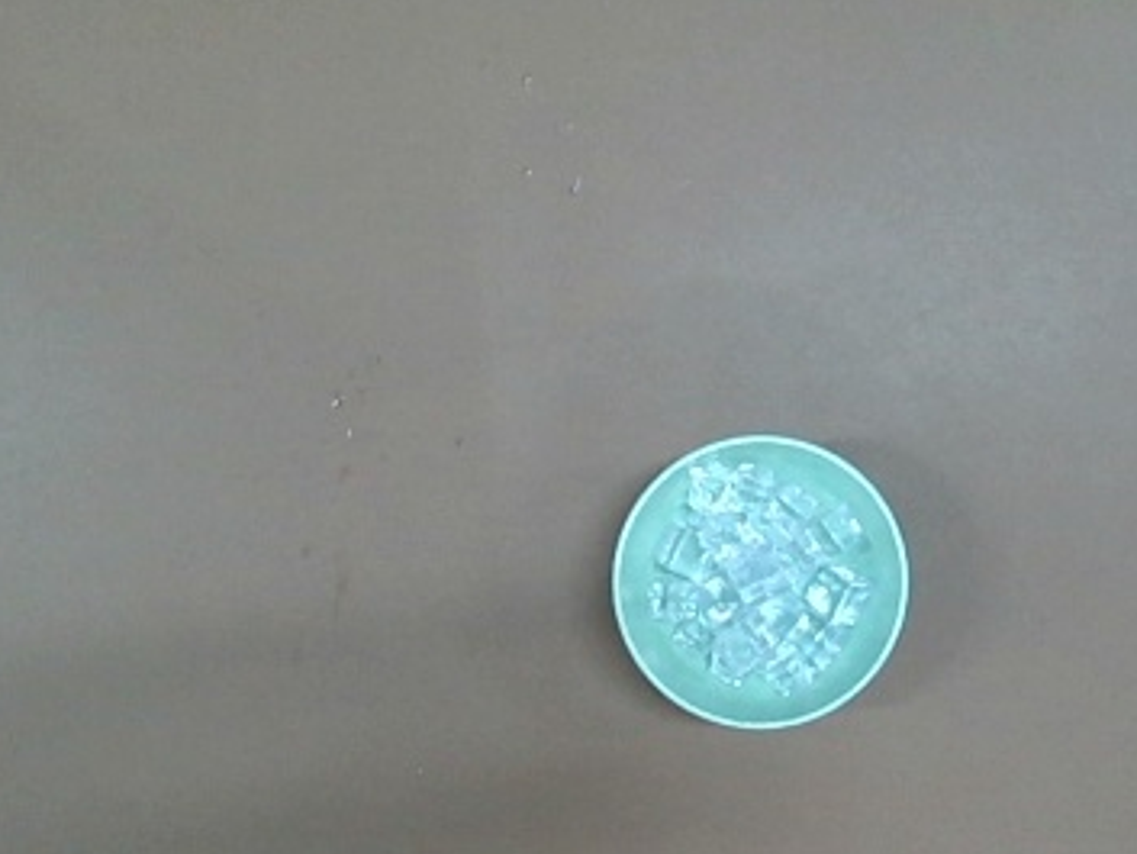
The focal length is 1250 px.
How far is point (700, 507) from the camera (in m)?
0.586
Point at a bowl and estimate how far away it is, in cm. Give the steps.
Location: (761, 562)
Endpoints: (613, 583), (906, 583)
Apparent size = 906 - 613 = 293 px
True size ~ 13.5 cm
Distance = focal length * true size / apparent size = 1250 * 13.5 / 293 = 57.6 cm
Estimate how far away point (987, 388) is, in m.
0.607
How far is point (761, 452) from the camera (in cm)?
57.4
